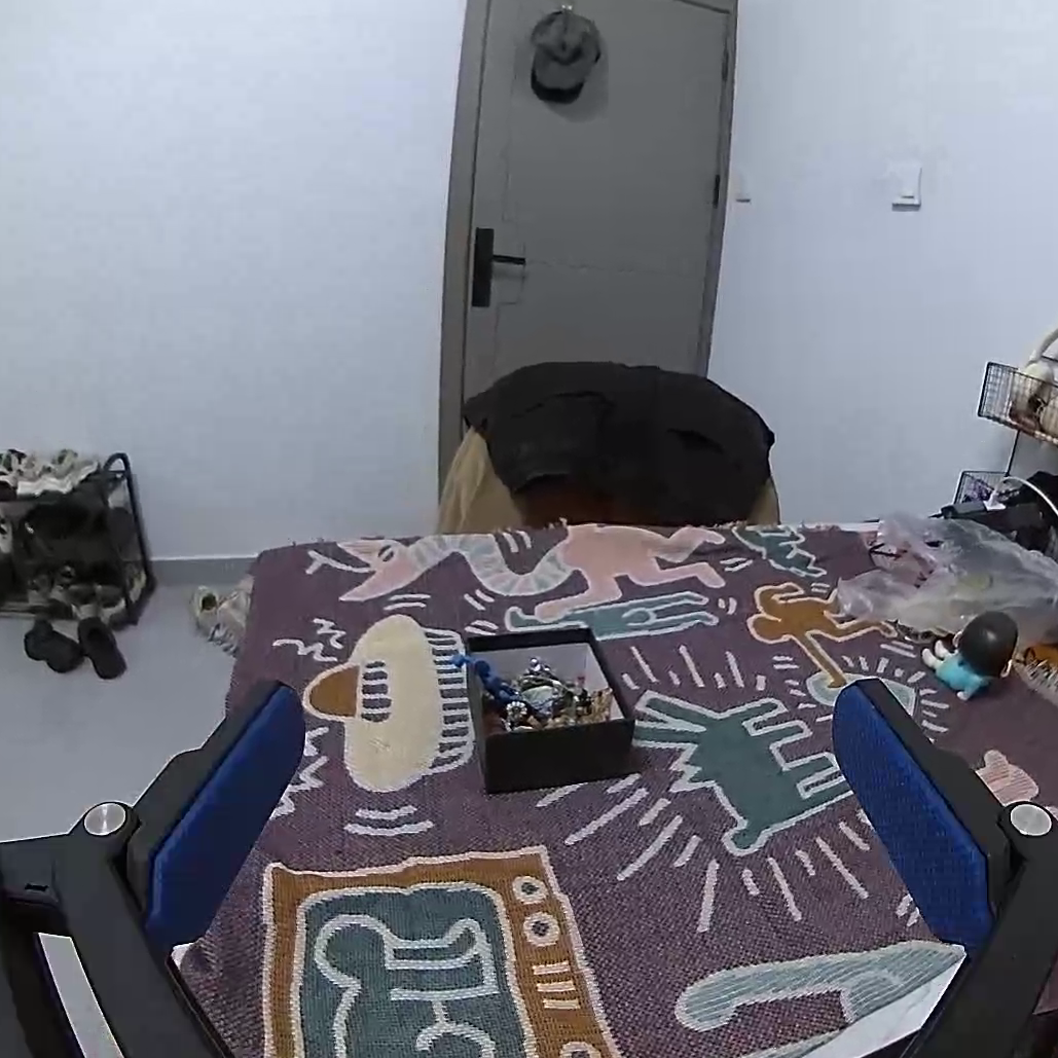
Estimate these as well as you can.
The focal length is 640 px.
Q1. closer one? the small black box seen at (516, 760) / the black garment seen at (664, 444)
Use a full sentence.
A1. For the small black box seen at (516, 760) versus the black garment seen at (664, 444), closer to the camera is the small black box.

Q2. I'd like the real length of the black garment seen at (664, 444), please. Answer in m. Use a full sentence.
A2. Based on the photo, the length of the black garment seen at (664, 444) is estimated at 0.485 m.

